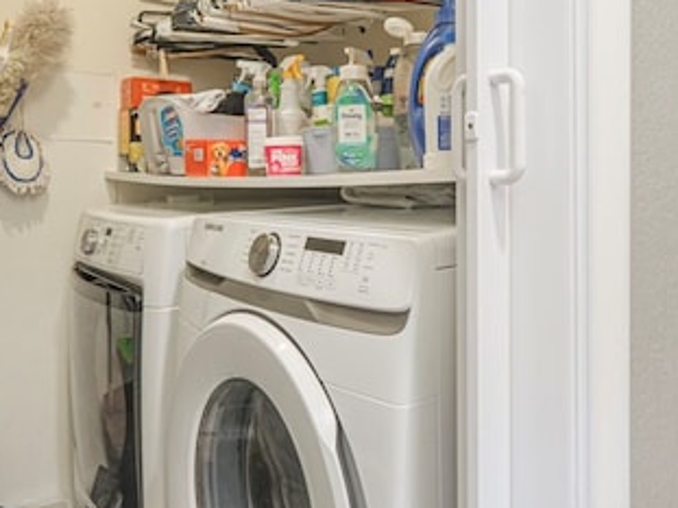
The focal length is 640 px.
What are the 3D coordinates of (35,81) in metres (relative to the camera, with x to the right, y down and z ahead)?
(-0.89, -0.53, 2.05)

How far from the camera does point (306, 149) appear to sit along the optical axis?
1394mm

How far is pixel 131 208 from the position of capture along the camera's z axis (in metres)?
2.01

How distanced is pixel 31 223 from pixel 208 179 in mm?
760

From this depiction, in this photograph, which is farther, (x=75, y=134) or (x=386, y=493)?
(x=75, y=134)

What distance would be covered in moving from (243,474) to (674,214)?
0.91m

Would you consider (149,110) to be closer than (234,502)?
No

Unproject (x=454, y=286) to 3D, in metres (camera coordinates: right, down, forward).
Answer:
(0.16, 0.04, 0.87)

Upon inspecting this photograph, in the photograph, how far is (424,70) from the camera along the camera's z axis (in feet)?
3.64

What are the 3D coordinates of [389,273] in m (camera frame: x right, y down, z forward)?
(0.07, 0.02, 0.87)

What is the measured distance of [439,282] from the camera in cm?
86

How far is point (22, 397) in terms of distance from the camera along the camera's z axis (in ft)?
7.01

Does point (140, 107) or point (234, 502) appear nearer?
point (234, 502)

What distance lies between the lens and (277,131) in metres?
1.51

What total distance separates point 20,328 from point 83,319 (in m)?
0.40

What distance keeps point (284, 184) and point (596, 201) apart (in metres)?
0.82

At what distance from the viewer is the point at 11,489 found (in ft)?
6.99

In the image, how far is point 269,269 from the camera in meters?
1.07

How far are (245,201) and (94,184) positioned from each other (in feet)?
1.84

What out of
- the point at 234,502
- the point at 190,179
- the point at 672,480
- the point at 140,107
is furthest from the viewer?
the point at 140,107

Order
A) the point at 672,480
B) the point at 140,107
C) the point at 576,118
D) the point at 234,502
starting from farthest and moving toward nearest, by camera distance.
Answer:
the point at 140,107 > the point at 234,502 > the point at 672,480 > the point at 576,118

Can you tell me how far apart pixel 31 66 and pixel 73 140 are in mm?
270

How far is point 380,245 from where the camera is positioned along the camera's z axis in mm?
895
